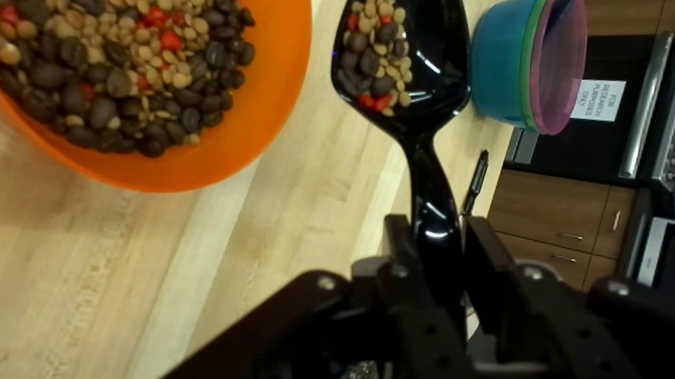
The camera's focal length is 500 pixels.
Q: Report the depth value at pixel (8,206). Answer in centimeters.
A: 17.1 centimeters.
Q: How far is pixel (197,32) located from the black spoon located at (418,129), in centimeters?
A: 9.4 centimeters.
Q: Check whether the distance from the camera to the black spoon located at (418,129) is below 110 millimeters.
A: Nope.
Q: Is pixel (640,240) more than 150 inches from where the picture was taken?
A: Nope.
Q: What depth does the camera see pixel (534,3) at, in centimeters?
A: 37.9 centimeters.
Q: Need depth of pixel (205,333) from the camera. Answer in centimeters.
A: 24.5 centimeters.
